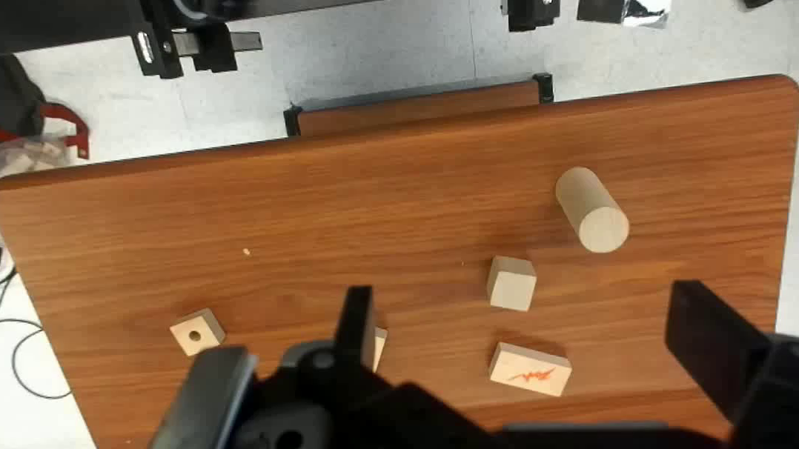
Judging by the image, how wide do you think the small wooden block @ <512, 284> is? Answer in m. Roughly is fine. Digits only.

0.03

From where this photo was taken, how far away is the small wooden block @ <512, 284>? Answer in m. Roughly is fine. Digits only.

0.40

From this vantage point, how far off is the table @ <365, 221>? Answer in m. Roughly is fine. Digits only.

0.41

